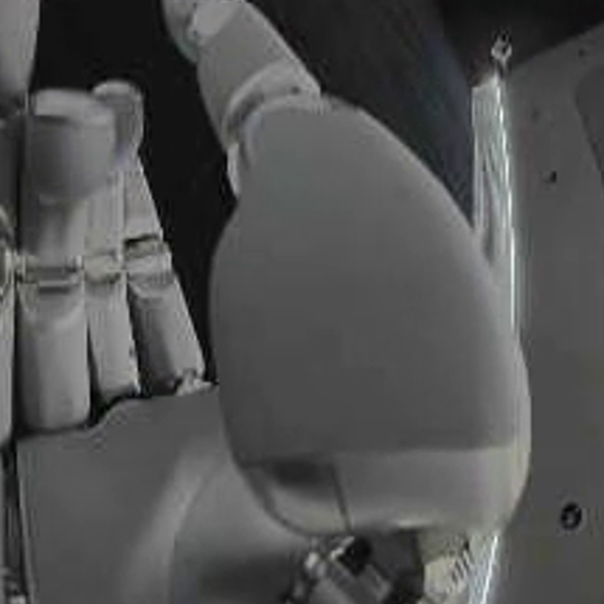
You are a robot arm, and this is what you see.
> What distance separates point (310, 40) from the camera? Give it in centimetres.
roughly 106.5 cm
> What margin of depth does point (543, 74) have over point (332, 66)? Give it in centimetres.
roughly 102.6 cm
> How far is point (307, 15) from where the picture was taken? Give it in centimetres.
roughly 106.1 cm
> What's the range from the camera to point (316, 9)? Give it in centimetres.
roughly 110.2 cm
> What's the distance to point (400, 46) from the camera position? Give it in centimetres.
roughly 162.6 cm
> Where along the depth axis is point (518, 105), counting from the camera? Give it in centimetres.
roughly 234.9 cm
